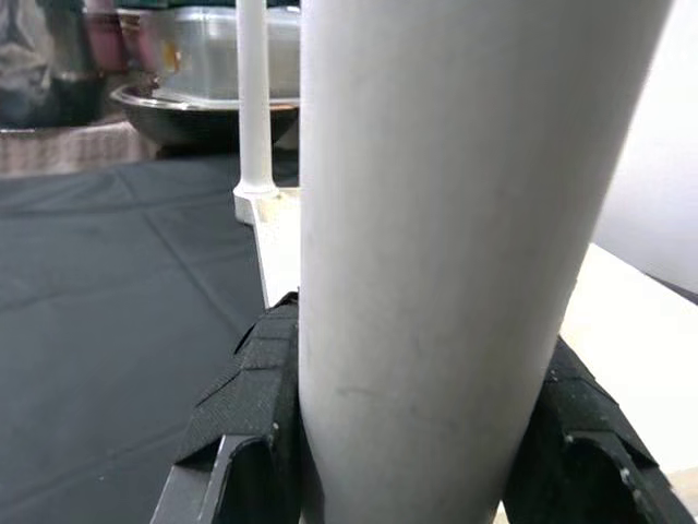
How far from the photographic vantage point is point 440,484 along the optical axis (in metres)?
0.061

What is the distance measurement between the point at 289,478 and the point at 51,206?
22.48 inches

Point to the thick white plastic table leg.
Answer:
[457, 218]

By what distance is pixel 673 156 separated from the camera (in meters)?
0.470

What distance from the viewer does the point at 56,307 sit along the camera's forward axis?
1.142 ft

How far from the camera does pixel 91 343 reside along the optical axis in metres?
0.316

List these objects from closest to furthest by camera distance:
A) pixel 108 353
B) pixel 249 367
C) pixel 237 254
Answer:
pixel 249 367, pixel 108 353, pixel 237 254

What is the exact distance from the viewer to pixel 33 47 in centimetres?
81.6

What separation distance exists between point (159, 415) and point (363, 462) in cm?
24.6

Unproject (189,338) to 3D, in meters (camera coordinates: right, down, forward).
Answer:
(-0.121, 0.061, 0.330)

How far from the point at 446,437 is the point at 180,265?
1.332 feet

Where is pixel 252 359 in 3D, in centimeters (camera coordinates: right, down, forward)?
(-1.6, 1.6, 7.0)

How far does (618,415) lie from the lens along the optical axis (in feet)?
0.206

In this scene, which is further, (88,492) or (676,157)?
(676,157)

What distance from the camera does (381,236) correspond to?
55 mm

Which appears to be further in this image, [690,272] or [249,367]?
[690,272]

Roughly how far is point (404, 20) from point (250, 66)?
1.433 feet

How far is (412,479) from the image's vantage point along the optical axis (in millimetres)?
60
